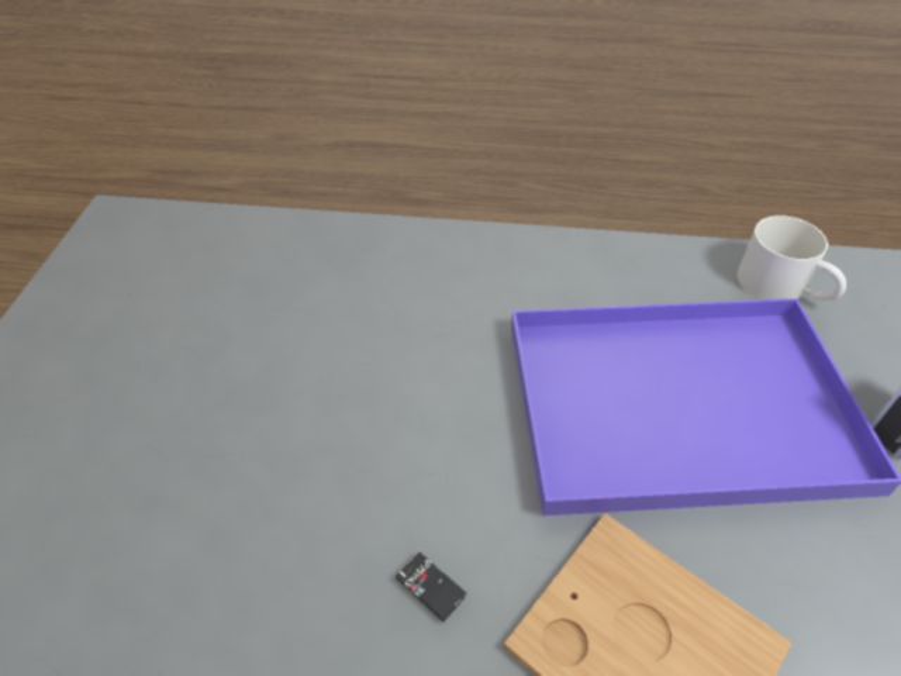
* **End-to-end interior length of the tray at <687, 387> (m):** 0.340
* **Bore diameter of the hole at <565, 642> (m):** 0.039
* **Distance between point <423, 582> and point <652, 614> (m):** 0.201
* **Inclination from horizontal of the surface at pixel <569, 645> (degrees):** 0
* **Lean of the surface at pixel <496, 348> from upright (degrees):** 90
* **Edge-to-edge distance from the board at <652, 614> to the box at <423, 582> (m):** 0.051
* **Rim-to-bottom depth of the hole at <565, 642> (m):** 0.007
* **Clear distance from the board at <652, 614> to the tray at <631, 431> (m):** 0.006
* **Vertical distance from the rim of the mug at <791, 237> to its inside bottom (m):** 0.065
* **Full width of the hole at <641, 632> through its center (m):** 0.049
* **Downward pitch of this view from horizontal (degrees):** 48
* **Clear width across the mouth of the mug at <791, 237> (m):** 0.081
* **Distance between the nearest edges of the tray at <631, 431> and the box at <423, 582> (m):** 0.108
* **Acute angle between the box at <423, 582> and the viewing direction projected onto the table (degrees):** 48
